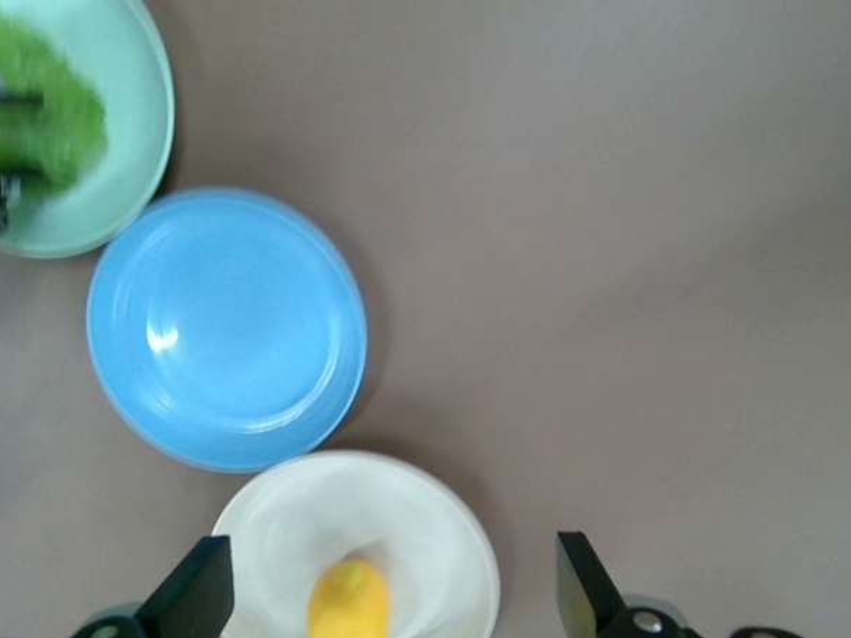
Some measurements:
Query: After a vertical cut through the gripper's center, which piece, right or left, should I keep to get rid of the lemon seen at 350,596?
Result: right
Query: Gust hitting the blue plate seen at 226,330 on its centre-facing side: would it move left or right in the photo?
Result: left
